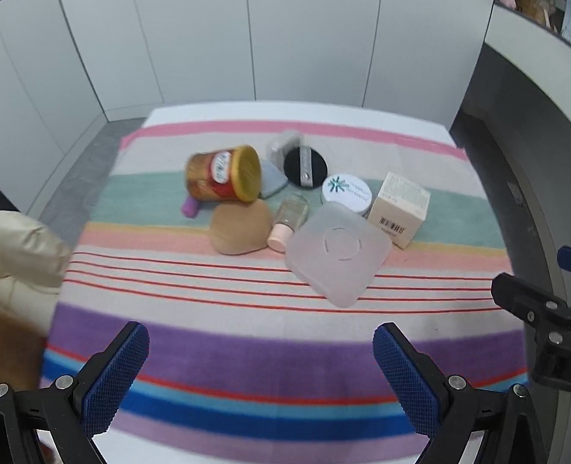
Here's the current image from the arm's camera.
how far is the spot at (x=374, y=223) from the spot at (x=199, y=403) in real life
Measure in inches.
approx. 9.1 in
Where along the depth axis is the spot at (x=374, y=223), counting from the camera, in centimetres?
approx. 25.9 cm
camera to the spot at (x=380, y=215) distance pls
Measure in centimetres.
approx. 24.7 cm
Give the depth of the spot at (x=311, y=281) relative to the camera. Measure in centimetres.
approx. 22.7 cm
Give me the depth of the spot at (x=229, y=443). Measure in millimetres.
approx. 159 mm
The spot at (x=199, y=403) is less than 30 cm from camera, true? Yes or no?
yes
